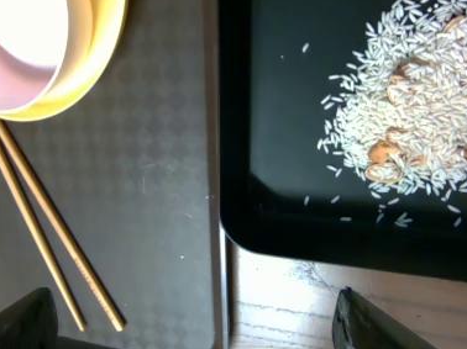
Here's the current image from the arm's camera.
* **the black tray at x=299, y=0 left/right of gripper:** Right
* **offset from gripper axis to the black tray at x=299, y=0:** Right 0.06 m, then up 0.07 m
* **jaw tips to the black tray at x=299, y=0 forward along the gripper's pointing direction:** 0.17 m
